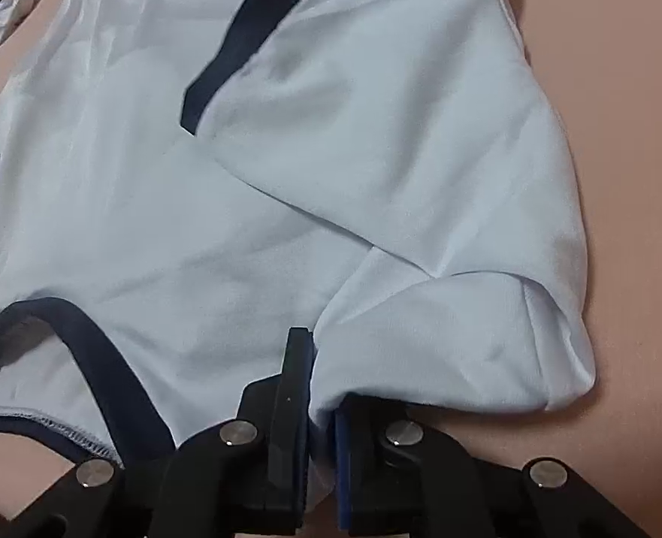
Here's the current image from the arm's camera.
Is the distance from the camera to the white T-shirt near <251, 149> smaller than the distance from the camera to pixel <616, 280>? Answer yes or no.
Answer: No
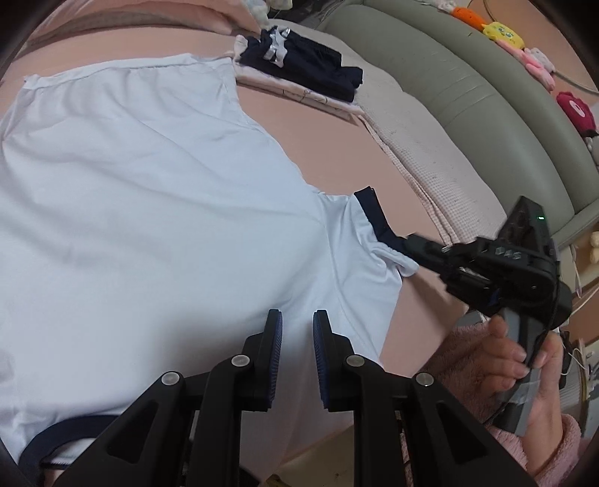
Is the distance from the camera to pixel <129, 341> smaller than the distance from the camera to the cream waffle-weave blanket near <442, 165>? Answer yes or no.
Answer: Yes
